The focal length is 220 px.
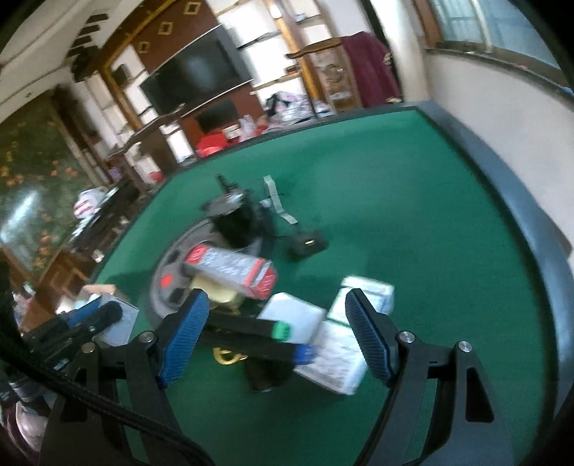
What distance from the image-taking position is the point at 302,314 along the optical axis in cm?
15.7

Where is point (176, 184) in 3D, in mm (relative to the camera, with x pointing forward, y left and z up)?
(625, 308, 162)

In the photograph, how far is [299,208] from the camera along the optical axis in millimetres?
289

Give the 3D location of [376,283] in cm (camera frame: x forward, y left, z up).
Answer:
(13.7, -6.8, -3.2)

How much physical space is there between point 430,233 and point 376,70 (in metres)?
0.960

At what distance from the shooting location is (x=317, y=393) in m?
0.129

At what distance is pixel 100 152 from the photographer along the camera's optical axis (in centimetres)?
237.0

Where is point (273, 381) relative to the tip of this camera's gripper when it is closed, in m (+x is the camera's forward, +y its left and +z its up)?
(0.016, 0.003, -0.076)

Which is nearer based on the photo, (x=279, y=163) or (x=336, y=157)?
(x=336, y=157)

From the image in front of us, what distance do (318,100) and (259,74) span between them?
24.05 inches

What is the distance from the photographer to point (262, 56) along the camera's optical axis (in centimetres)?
150.9

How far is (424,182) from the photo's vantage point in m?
0.225

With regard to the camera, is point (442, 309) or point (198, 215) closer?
point (442, 309)

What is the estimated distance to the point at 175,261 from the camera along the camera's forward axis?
0.323m

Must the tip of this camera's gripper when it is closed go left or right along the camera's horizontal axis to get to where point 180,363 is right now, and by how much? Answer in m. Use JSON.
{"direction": "left", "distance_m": 0.037}

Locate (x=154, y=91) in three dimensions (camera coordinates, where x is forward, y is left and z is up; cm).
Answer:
(174.3, 131.8, 156.1)

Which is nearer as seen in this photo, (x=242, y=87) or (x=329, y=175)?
(x=329, y=175)

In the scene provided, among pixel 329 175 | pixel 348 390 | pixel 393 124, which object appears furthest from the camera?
pixel 393 124

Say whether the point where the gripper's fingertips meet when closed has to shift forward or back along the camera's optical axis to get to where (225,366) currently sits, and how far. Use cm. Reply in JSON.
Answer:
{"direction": "forward", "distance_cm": 4.3}

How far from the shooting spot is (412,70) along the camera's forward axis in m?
1.013

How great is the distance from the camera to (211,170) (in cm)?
56.2

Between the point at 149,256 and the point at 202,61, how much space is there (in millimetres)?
2060

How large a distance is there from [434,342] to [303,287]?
0.418 feet

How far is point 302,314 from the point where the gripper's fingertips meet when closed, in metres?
0.040

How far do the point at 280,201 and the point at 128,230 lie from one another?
1.642ft

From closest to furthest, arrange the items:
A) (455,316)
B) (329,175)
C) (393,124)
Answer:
(455,316)
(329,175)
(393,124)

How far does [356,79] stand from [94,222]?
1944 millimetres
